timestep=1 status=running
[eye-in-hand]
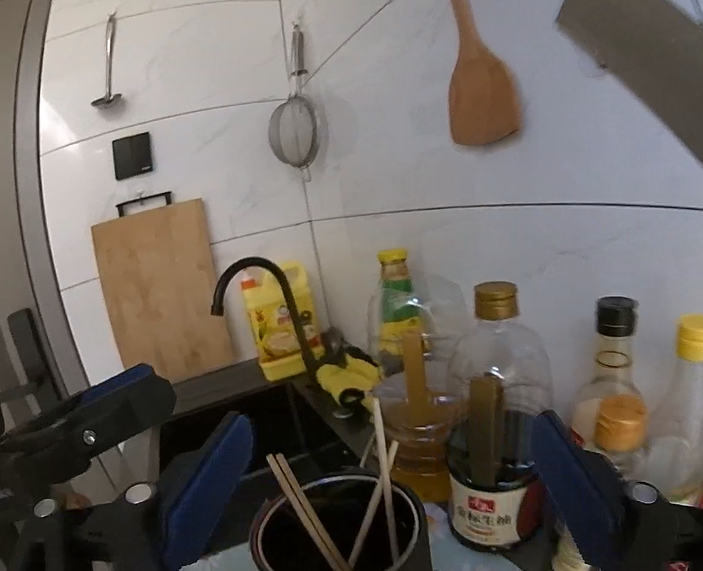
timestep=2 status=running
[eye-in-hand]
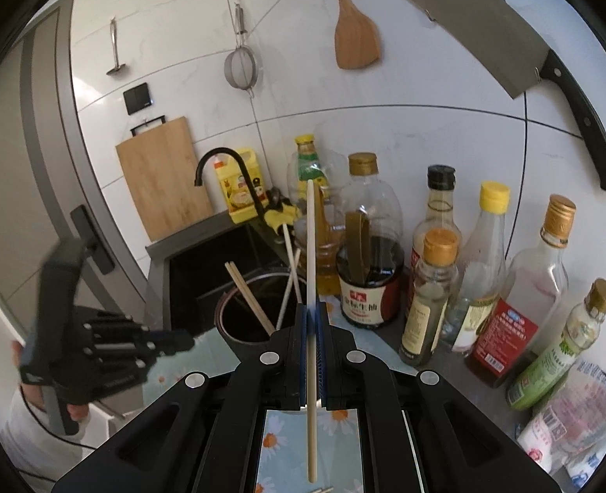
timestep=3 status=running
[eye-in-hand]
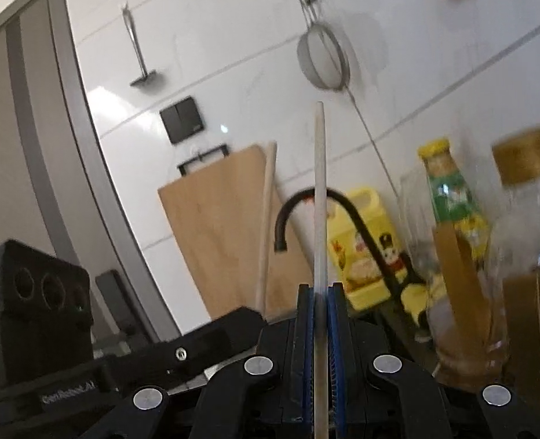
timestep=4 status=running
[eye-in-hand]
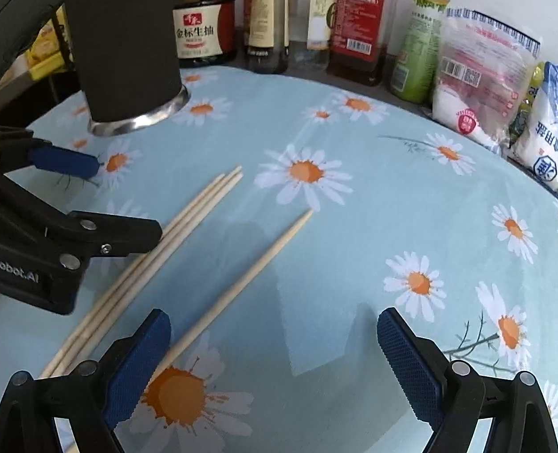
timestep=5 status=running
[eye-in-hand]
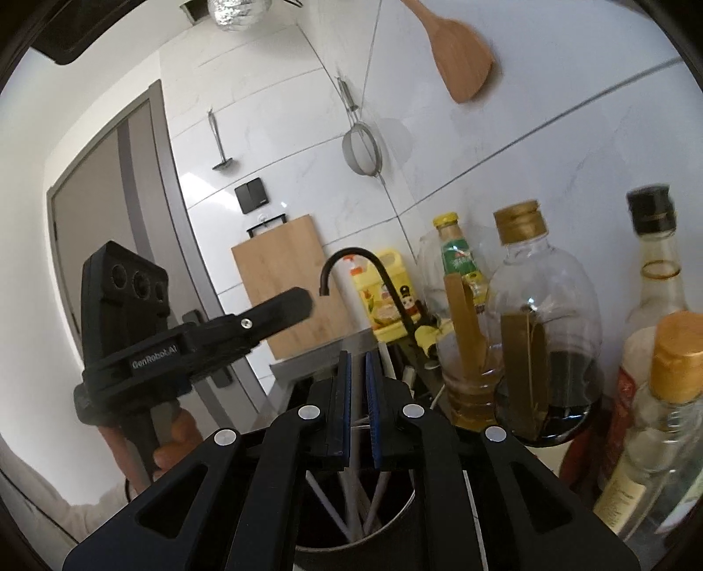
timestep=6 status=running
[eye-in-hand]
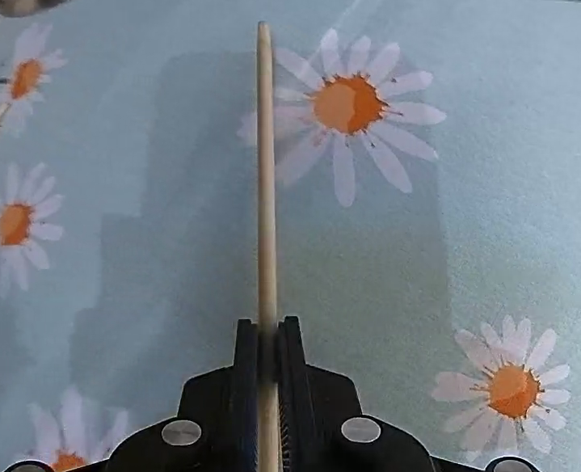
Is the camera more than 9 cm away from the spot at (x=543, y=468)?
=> Yes
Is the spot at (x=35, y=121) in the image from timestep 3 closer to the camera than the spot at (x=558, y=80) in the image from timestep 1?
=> No
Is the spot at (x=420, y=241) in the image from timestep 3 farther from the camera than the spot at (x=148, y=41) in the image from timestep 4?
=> Yes
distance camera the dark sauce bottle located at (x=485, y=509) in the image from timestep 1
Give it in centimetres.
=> ~26.6 cm
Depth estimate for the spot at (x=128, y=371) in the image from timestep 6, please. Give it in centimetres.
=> ~14.5 cm
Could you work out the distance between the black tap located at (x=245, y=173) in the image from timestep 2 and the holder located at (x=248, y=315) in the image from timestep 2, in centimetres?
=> ~50.3 cm
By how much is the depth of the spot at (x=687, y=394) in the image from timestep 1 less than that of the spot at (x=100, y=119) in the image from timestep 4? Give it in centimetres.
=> 5.1 cm
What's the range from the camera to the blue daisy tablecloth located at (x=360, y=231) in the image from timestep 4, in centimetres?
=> ~15.5 cm
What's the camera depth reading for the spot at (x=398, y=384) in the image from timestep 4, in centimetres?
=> ~10.1 cm
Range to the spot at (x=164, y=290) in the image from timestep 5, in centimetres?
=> ~19.4 cm
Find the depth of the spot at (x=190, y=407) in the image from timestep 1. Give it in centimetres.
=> ~71.4 cm
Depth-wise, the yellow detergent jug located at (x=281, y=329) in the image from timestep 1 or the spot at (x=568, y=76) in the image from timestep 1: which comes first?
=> The spot at (x=568, y=76) in the image from timestep 1
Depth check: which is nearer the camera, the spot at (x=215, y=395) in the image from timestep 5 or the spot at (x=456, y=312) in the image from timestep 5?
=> The spot at (x=456, y=312) in the image from timestep 5
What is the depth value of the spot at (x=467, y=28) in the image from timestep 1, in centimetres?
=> ~30.6 cm
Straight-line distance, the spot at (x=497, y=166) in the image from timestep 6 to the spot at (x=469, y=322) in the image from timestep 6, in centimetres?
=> ~4.9 cm
